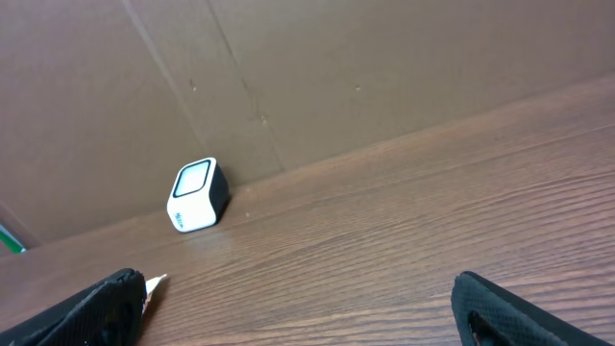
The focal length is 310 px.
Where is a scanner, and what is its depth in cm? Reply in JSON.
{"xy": [197, 195], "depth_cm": 55.5}
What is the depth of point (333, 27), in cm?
52.7
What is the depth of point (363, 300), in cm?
30.8
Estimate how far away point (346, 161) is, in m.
0.595
